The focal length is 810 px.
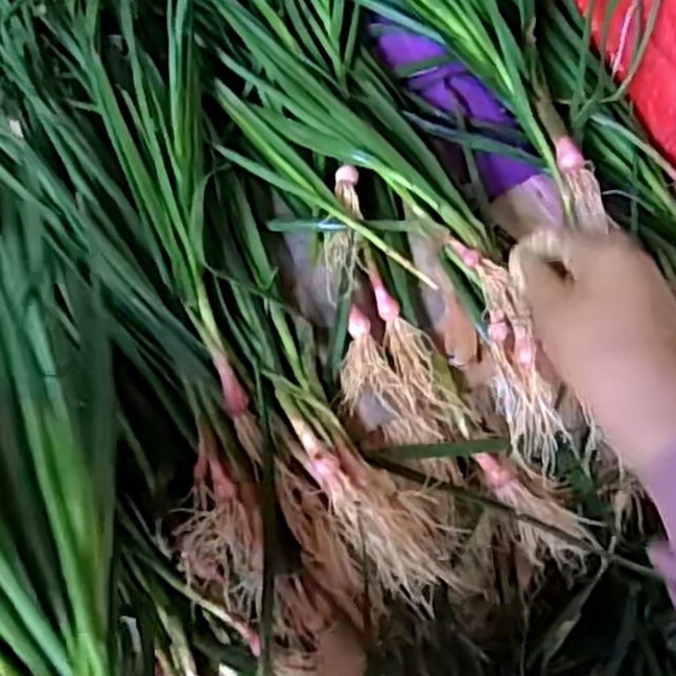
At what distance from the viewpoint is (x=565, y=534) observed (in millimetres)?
519

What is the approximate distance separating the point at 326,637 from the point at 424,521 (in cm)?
9.3

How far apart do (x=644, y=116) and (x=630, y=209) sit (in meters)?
0.094

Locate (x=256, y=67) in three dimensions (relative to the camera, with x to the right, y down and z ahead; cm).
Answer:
(-6.2, -20.9, 62.6)

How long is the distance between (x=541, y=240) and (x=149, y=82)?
0.325 meters

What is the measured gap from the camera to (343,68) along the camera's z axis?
0.604 metres

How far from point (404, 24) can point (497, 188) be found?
0.150 metres

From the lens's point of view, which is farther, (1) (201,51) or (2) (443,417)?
(1) (201,51)

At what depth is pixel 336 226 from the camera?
1.802 ft

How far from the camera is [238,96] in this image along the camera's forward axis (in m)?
0.601

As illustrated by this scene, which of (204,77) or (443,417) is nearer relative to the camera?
(443,417)

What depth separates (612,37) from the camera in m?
0.598

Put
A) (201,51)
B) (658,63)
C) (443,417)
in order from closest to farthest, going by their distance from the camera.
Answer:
(443,417)
(658,63)
(201,51)

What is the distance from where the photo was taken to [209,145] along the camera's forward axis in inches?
22.73

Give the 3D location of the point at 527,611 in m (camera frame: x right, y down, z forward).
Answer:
(0.151, 0.218, 0.637)

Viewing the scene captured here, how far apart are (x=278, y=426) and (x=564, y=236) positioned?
0.211 m

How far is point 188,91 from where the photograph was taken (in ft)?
1.955

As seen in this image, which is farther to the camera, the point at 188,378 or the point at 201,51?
the point at 201,51

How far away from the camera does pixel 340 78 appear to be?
1.971 ft

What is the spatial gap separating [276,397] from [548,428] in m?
0.172

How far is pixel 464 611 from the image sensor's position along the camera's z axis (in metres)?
0.628

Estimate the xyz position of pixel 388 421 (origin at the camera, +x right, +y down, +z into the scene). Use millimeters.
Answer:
(33, 53, 516)

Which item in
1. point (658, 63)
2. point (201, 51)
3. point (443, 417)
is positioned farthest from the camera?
point (201, 51)
